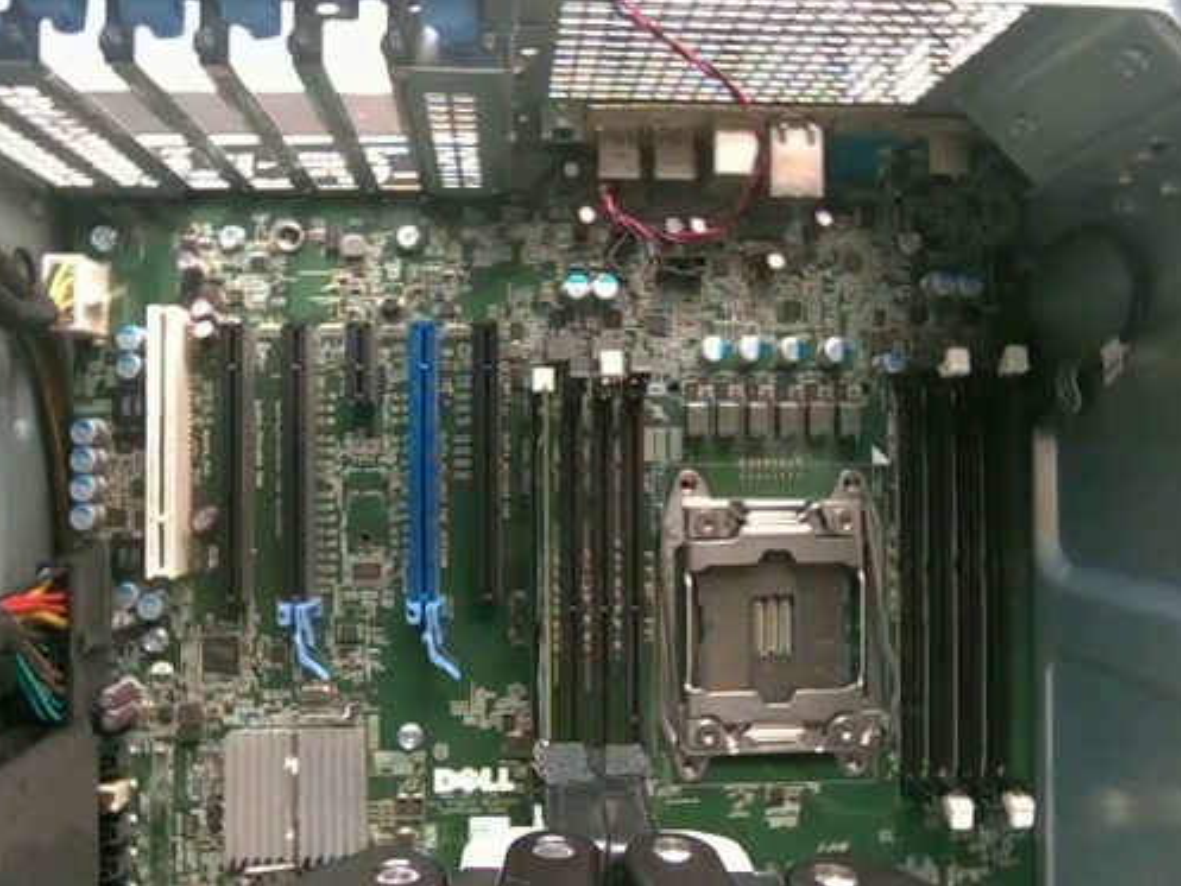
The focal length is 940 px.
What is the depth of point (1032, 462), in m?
0.324
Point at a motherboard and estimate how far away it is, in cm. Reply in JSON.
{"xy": [457, 488], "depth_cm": 31.4}
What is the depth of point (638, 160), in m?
0.310
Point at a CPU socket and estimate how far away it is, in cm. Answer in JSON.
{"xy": [768, 611], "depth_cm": 31.6}
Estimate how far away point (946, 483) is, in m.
0.320
